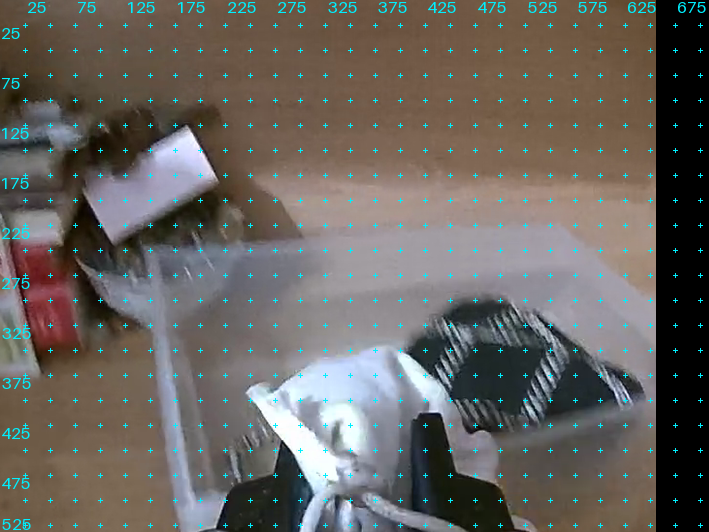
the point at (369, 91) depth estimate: 41 cm
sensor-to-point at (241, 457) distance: 28 cm
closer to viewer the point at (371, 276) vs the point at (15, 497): the point at (15, 497)
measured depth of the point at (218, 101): 38 cm
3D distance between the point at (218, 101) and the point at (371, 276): 16 cm
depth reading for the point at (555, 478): 25 cm
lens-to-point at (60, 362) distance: 32 cm
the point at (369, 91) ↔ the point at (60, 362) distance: 27 cm
